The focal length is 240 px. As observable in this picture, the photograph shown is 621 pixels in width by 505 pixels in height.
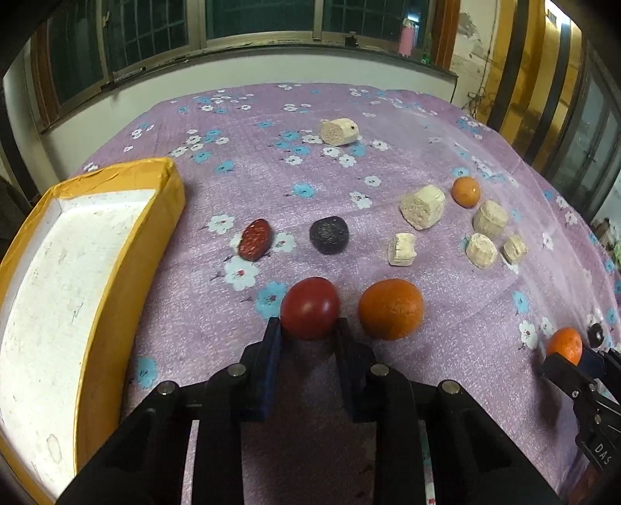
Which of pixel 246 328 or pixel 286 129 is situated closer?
pixel 246 328

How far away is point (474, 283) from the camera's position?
144 millimetres

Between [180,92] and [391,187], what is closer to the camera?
[391,187]

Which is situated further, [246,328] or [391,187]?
[391,187]

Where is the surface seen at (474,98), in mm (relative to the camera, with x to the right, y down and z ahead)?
(938, -925, 861)

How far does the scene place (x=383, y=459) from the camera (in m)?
0.040

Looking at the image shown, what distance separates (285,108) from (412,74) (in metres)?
1.021

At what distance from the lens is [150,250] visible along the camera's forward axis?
129 millimetres

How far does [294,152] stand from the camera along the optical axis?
23.6cm

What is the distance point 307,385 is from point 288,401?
0.012 meters

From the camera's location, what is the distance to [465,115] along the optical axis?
389mm

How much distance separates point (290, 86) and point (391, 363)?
55.4 cm

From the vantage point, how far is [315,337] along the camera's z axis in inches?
4.24

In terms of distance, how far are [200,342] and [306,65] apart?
120.5 centimetres

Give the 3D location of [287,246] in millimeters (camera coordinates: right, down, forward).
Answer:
(-13, -10, 157)

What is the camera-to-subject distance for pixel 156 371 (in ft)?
0.337

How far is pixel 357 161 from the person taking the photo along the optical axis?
0.228 m
